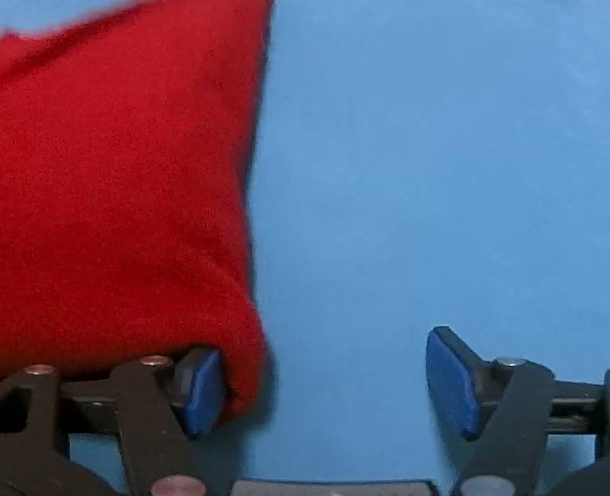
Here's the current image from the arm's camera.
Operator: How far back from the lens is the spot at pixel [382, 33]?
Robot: Its depth is about 0.271 metres.
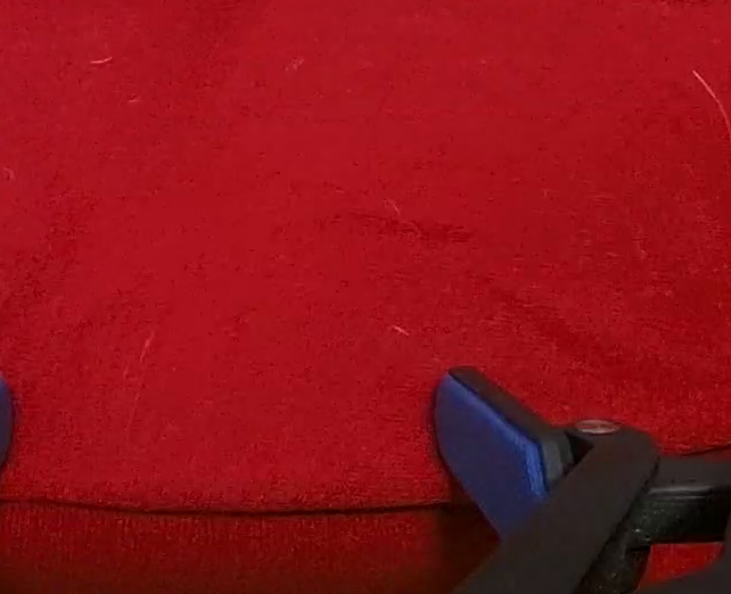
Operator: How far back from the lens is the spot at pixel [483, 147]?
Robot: Its depth is about 0.183 metres.
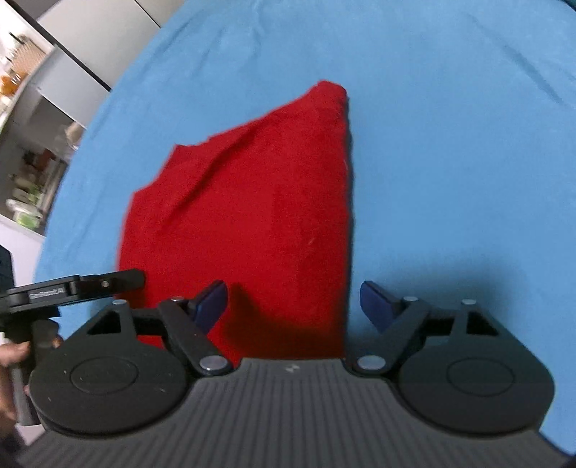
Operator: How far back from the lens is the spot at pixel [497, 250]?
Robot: Its depth is about 0.120 metres.
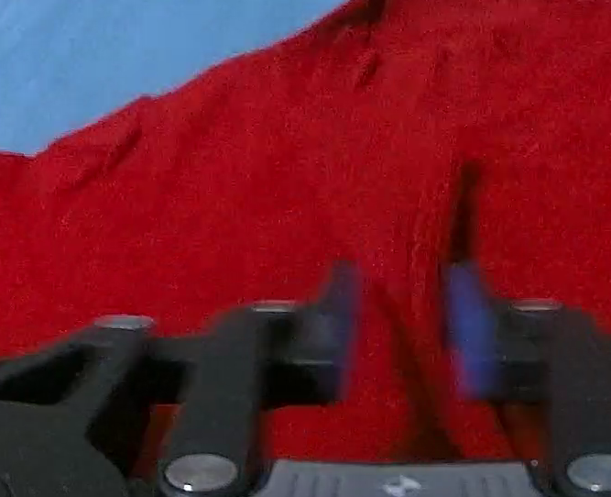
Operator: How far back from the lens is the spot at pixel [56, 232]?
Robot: Its depth is about 0.266 metres.
